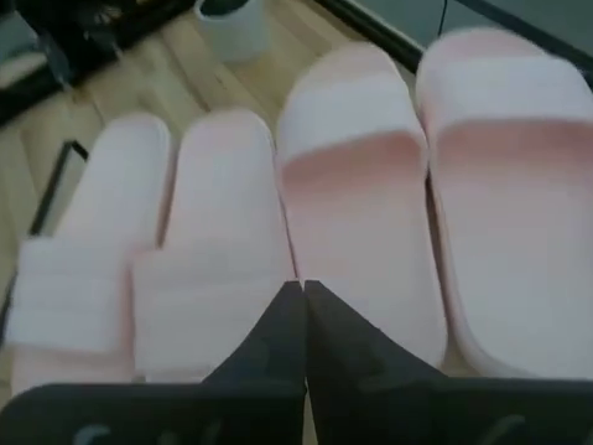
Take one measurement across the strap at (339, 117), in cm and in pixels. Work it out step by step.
Real size: about 8.9 cm
Opposite edges: (279, 126), (413, 108)
Size in pixels = sqrt((413 - 279)^2 + (126 - 108)^2) = 135 px
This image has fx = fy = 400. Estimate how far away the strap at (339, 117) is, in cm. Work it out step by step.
Distance from the camera = focal length * real size / size in pixels = 400 * 8.9 / 135 = 26.4 cm
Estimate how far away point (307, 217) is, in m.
0.25
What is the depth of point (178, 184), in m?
0.29
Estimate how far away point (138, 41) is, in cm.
70.8
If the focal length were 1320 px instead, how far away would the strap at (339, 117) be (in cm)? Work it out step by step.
Distance from the camera = focal length * real size / size in pixels = 1320 * 8.9 / 135 = 87.0 cm
